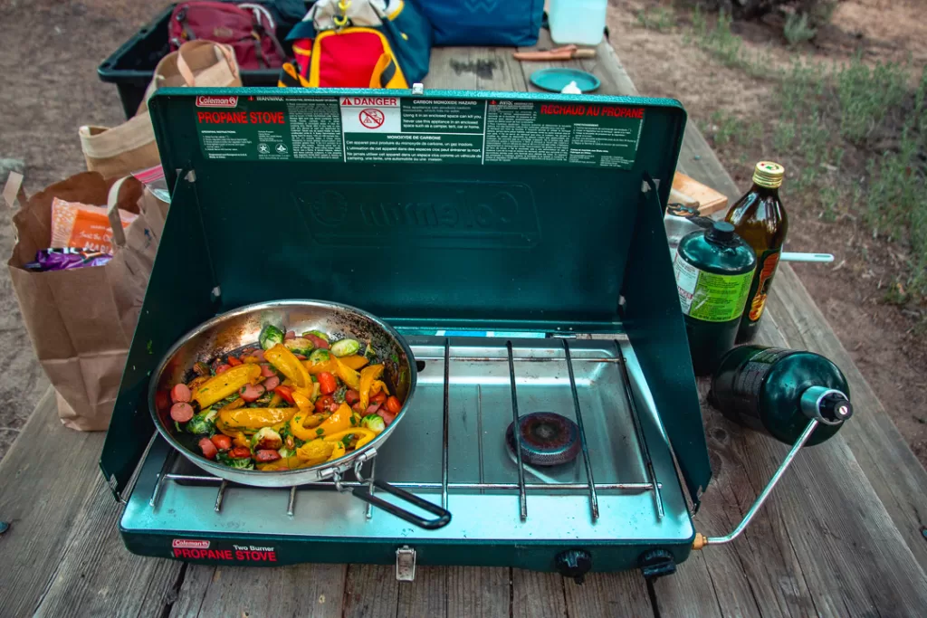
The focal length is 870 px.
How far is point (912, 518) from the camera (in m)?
1.00
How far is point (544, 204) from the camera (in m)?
1.01
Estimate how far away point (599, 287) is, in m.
1.07
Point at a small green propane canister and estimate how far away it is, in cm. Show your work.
Pixel: (711, 290)
Opposite edges: (706, 374), (718, 222)
Apparent size = √((718 − 706)² + (374 − 222)²) = 152 px
Real size ≈ 17.6 cm
Depth = focal length × real size ÷ apparent size = 870 × 17.6 ÷ 152 = 100.7 cm
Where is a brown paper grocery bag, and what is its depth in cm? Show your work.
Pixel: (139, 128)
Opposite edges: (89, 169), (226, 45)
Apparent size = √((226 − 89)² + (169 − 45)²) = 185 px
Real size ≈ 28.6 cm
Depth = focal length × real size ÷ apparent size = 870 × 28.6 ÷ 185 = 134.5 cm
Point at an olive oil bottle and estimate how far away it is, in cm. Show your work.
Pixel: (761, 237)
Opposite edges: (751, 339), (767, 161)
Apparent size = √((767 − 751)² + (339 − 161)²) = 179 px
Real size ≈ 21.9 cm
Depth = focal length × real size ÷ apparent size = 870 × 21.9 ÷ 179 = 106.4 cm
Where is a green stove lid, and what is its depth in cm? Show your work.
Pixel: (420, 227)
Opposite edges: (169, 218), (665, 241)
Apparent size = √((665 − 169)² + (241 − 218)²) = 497 px
Real size ≈ 56.5 cm
Depth = focal length × real size ÷ apparent size = 870 × 56.5 ÷ 497 = 98.9 cm
